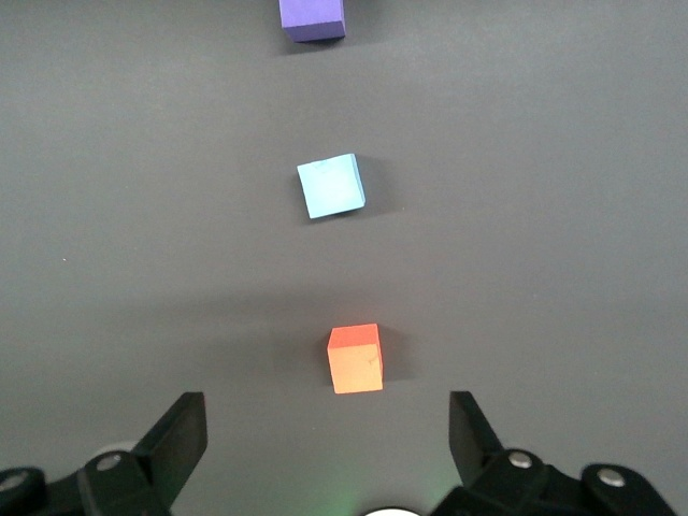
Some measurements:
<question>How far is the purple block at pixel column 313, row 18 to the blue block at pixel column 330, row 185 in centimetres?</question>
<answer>16.5 centimeters</answer>
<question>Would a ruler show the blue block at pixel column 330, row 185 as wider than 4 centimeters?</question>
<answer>Yes</answer>
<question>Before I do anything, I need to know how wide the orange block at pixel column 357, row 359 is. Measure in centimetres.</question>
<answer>6.6 centimeters</answer>
